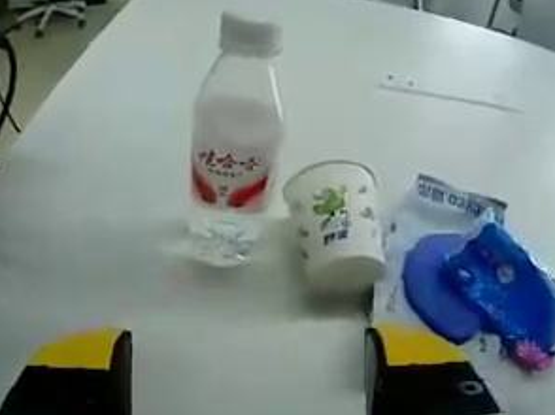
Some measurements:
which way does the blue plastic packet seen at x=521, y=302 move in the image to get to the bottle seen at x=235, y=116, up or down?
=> up
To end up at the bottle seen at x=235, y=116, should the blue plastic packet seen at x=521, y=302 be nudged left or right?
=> left
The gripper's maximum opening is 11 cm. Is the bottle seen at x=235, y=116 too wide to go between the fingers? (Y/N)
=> N
